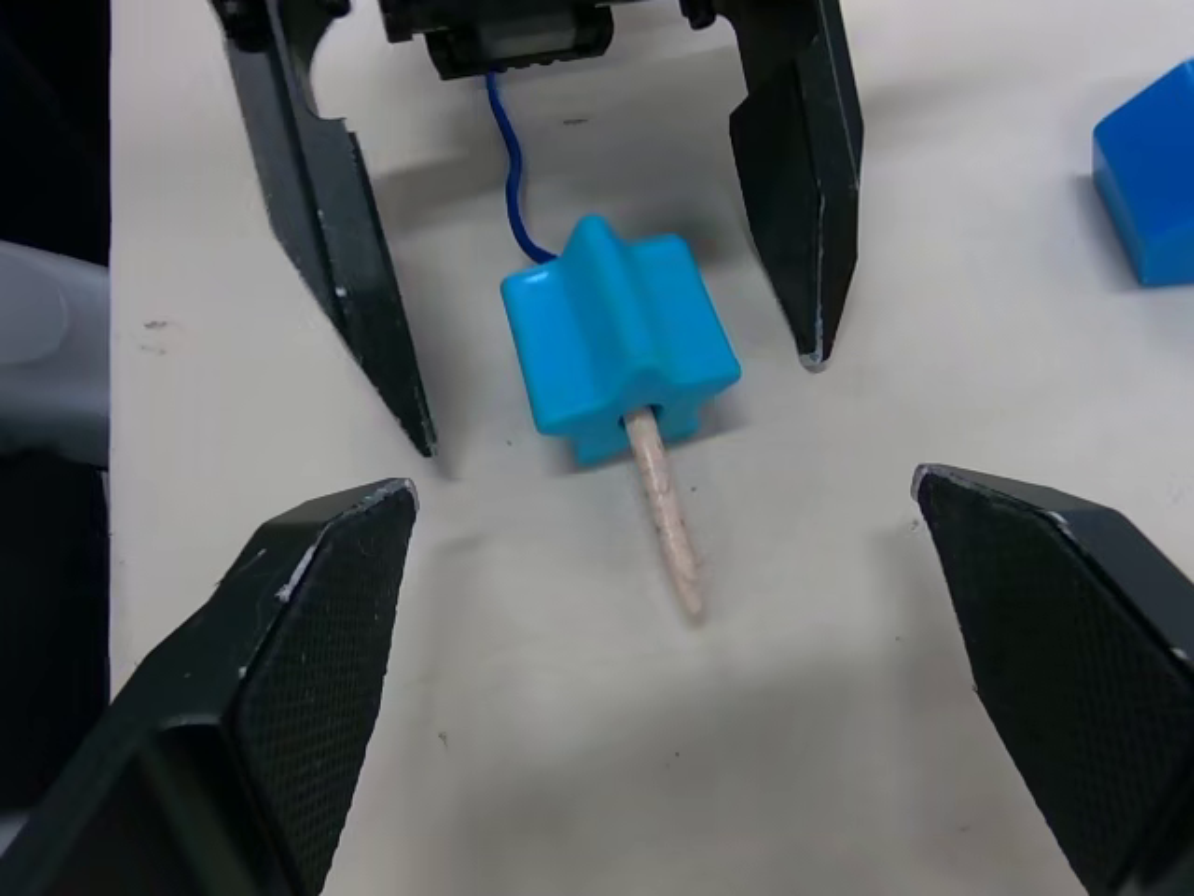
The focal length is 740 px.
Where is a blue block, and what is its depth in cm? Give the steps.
Position in the image: (1146, 139)
Edges: (1143, 92), (1143, 282)
Apparent size = 282 - 92 = 190 px
Actual size ~ 3.4 cm
Depth = focal length * actual size / apparent size = 740 * 3.4 / 190 = 13.2 cm
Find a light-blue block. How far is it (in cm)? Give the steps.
Position in the image: (616, 327)
Edges: (520, 358), (711, 307)
Apparent size = sqrt((711 - 520)**2 + (358 - 307)**2) = 198 px
Actual size ~ 3.1 cm
Depth = focal length * actual size / apparent size = 740 * 3.1 / 198 = 11.6 cm
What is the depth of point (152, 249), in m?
0.151
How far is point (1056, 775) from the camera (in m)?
0.073
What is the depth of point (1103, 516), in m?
0.073
